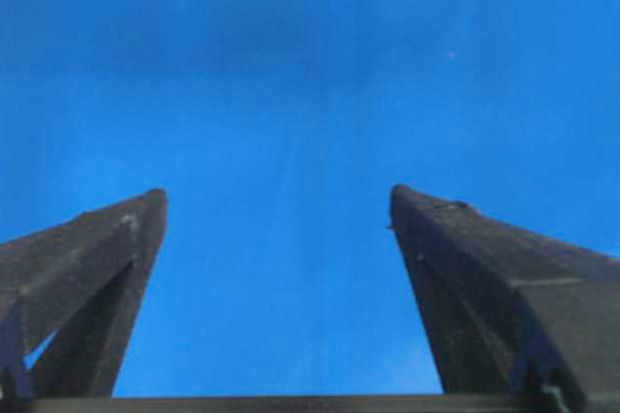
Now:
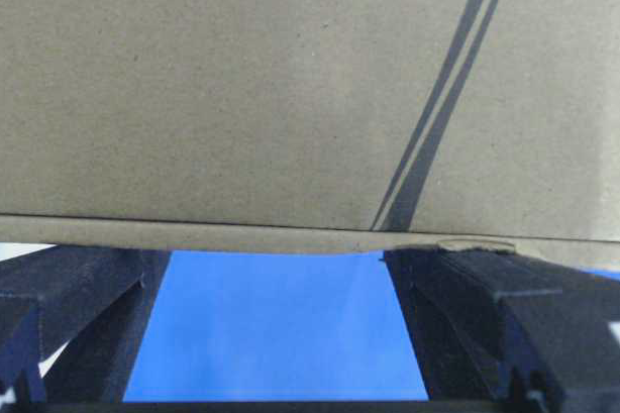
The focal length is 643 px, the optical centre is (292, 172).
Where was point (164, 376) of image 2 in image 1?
[34, 195]
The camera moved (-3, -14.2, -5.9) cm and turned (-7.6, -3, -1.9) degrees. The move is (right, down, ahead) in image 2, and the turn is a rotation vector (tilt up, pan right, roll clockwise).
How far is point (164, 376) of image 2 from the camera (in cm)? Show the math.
In image 1: (34, 195)
Lens distortion: small
Without the rotation = (34, 195) rotated by (7.6, 3, 1.9) degrees = (72, 102)
Parallax in y = 102 - 376 = -274 px
Pixels from centre = 102 - 172 = -70 px
Depth = (focal length × move down - pixels from centre × move ahead) / parallax = (643 × (-14.2) - (-70) × (-5.9)) / (-274) = (-9130.6 - 413) / (-274) = -9543.6 / (-274) = 34.8 cm
